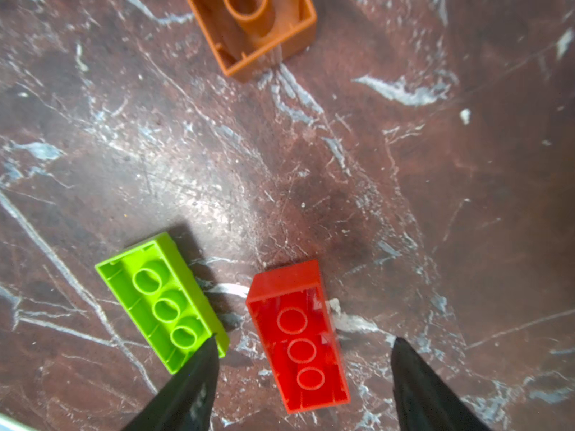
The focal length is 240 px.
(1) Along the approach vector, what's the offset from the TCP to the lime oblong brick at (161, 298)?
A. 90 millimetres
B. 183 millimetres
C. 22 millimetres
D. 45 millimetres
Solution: C.
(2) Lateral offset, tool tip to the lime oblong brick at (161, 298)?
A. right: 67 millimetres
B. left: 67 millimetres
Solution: B.
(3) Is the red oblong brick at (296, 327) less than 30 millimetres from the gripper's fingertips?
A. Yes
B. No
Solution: A.
